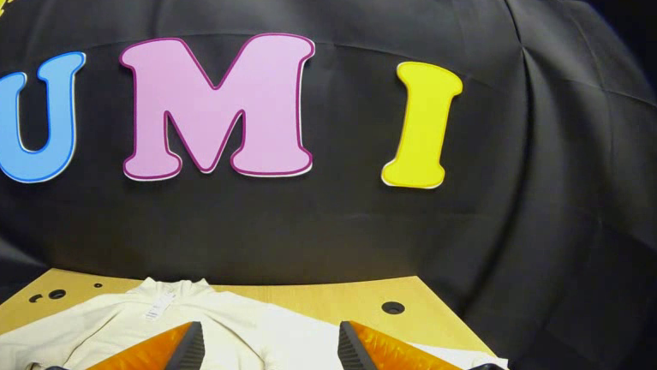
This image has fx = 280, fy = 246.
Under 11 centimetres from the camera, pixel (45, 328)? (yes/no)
No
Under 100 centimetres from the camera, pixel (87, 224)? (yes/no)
Yes
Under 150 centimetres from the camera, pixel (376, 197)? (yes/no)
Yes
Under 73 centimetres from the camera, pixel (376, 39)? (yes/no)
Yes
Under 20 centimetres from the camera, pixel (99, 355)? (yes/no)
No
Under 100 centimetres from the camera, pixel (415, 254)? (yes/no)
Yes
